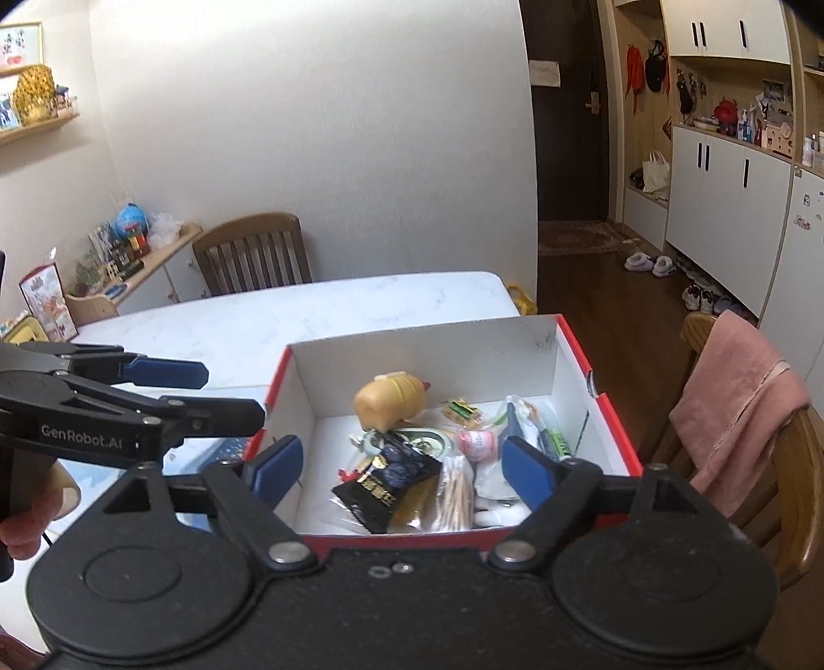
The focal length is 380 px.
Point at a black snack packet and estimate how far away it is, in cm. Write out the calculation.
Position in the image: (373, 496)
Opposite edges: (354, 516), (416, 447)
Size in the image = √((416 − 354)² + (516 − 447)²) = 93 px
Actual size ≈ 7.6 cm
Depth = focal length × actual size ÷ size in the image = 380 × 7.6 ÷ 93 = 31.1 cm
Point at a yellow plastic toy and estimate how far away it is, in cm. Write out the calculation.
Position in the image: (393, 399)
Opposite edges: (357, 416), (422, 381)
Size in the image = √((422 − 357)² + (416 − 381)²) = 74 px
Actual size ≈ 7.0 cm
Depth = focal length × actual size ÷ size in the image = 380 × 7.0 ÷ 74 = 35.9 cm
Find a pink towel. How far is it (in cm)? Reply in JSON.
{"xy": [725, 396], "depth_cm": 40.2}
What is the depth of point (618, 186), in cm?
253.6
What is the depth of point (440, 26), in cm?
92.6
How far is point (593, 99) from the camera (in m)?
2.242
